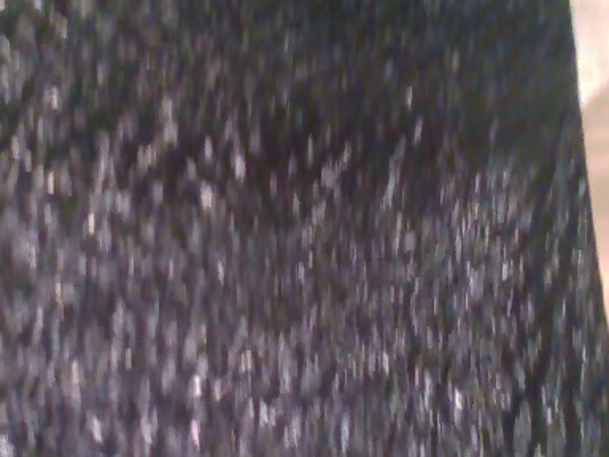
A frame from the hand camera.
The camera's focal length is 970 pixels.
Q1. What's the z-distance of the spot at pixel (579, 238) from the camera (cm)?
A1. 29.8 cm

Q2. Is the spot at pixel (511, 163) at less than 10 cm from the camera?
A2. No

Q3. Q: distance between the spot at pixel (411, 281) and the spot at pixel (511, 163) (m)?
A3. 0.057 m

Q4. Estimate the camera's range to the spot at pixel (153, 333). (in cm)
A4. 22.7 cm

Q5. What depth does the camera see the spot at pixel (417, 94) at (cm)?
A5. 29.1 cm

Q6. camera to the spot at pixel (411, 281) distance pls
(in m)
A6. 0.263 m

